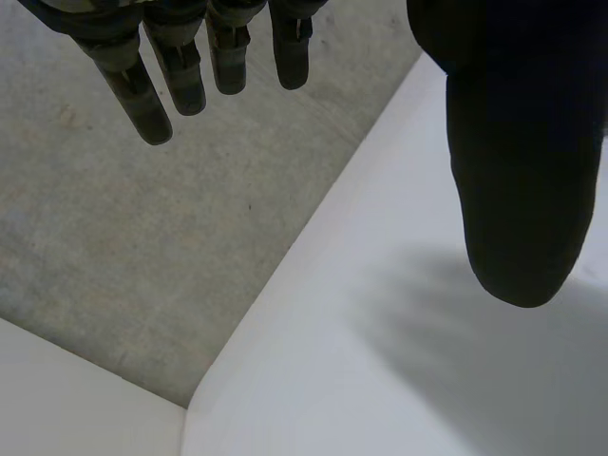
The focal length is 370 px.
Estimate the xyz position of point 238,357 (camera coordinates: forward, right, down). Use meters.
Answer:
(0.584, -0.104, 0.199)

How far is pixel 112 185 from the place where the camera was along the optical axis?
0.594 meters

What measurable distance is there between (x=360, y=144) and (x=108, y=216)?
1.459ft

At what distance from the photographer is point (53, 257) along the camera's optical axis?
0.587 m

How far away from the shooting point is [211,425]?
51.7 centimetres

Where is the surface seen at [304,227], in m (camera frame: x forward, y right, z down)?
(0.672, -0.001, -0.007)

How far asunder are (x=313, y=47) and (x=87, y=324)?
0.602m

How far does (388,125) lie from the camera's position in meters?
0.624

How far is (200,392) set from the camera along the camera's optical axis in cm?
62.5

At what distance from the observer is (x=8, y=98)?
0.549m

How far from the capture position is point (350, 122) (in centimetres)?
67.1

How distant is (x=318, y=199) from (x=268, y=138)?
139mm

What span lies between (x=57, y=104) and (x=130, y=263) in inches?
10.51

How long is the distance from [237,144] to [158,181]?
0.145 meters

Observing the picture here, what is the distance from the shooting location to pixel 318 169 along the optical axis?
0.667 m

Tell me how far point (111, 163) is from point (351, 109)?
1.356 feet

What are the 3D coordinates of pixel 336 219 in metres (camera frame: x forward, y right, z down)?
(0.583, 0.050, -0.018)

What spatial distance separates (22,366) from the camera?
51.7 cm
